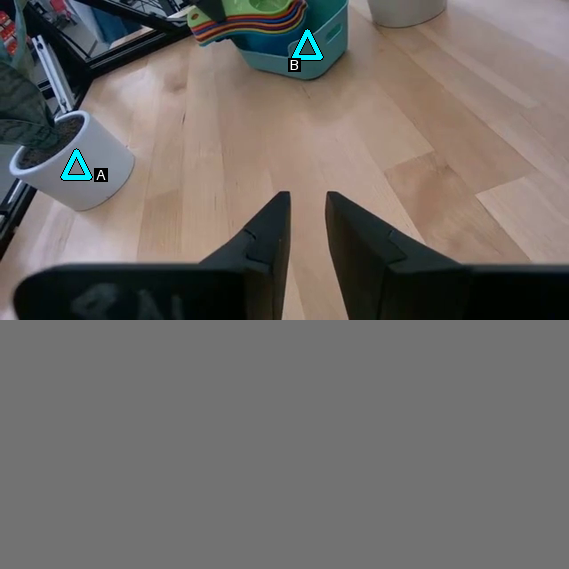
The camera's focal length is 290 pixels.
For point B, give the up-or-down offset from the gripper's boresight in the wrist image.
Up 6.3 cm.
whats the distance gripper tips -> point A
29.4 cm.
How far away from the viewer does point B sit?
31.8 cm.
